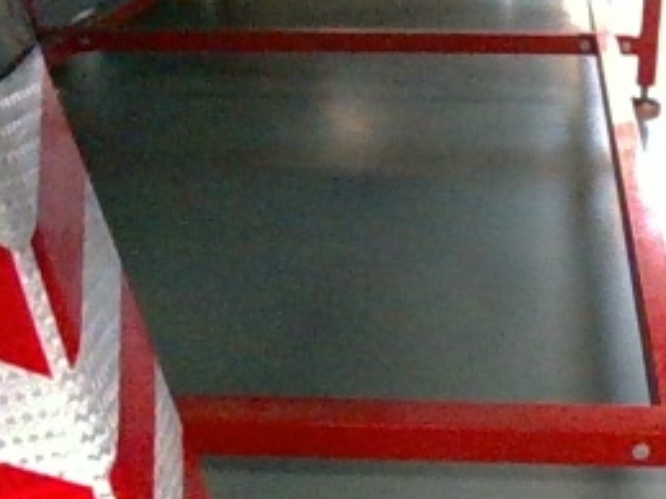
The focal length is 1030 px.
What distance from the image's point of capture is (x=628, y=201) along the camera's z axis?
1279 millimetres

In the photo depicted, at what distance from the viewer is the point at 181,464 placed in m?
0.703

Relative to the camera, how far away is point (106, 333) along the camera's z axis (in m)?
0.605

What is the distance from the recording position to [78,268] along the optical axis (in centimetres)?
57.5

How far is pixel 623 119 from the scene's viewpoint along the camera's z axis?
159.1 centimetres

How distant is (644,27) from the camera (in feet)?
6.669
